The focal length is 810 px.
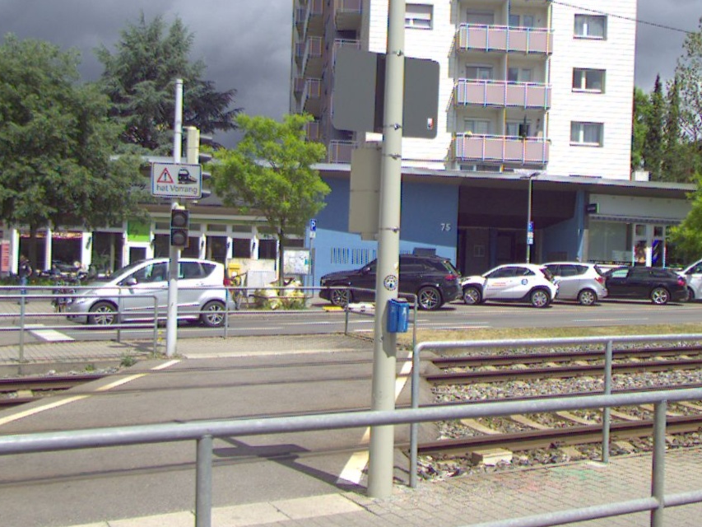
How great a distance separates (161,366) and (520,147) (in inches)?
1363

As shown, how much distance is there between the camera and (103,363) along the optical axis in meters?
11.5

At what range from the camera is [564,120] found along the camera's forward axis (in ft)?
143

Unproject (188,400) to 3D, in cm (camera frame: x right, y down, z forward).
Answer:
(-162, 131, 798)

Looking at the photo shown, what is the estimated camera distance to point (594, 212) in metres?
40.7

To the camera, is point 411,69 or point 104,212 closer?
point 411,69

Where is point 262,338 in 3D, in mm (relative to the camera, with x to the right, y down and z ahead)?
(-1522, 1248, 13881)

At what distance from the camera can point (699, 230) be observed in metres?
34.8

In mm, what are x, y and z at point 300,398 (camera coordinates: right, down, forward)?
(-524, 1333, 8328)

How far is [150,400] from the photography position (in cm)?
795

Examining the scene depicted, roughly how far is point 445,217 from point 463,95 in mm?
6998

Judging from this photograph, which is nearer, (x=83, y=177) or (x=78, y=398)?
(x=78, y=398)

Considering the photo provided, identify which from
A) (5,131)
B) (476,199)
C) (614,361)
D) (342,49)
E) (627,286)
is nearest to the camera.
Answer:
(342,49)

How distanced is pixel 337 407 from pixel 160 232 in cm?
3895

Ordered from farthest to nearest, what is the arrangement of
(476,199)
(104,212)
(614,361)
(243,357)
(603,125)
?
(603,125) > (476,199) > (104,212) > (614,361) > (243,357)

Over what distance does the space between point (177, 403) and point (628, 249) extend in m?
36.8

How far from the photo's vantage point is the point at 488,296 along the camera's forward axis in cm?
3125

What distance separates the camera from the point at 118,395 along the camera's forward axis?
27.1ft

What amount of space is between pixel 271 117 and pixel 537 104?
22.9 m

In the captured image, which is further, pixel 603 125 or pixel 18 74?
pixel 603 125

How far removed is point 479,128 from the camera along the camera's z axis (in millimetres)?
42368

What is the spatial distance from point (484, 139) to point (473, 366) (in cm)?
3235

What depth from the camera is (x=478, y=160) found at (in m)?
43.8
